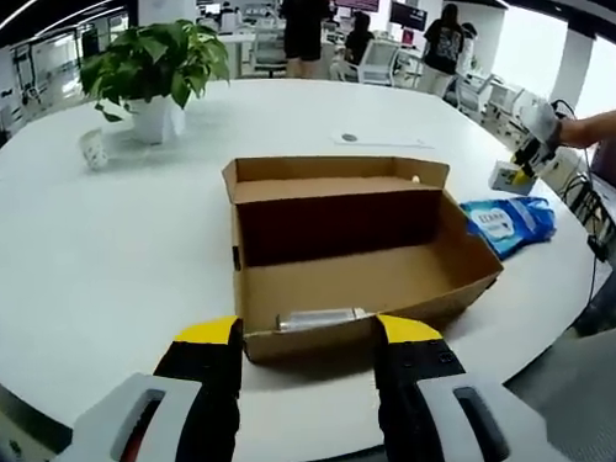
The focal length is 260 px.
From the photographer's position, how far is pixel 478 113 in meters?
2.991

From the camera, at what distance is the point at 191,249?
342 millimetres

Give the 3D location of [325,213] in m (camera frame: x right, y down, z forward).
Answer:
(0.022, -0.021, 0.320)

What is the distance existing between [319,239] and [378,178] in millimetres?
192

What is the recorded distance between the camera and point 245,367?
244 mm

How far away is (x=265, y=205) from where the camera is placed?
0.962 feet

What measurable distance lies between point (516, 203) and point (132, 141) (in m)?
0.934

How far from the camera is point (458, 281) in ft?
1.035

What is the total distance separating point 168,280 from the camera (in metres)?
0.303

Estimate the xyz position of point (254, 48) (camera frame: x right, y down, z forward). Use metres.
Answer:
(-0.645, -2.129, 2.473)

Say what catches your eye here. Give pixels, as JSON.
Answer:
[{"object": "big round white table", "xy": [67, 269]}]

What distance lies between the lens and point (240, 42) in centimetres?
254.9

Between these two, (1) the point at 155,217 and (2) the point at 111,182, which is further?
(2) the point at 111,182

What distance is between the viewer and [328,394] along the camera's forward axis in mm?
231

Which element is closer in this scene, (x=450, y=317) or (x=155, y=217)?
(x=450, y=317)

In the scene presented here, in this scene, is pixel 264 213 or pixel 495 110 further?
pixel 495 110

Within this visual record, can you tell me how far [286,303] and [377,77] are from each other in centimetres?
289.2

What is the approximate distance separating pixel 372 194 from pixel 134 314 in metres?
0.339
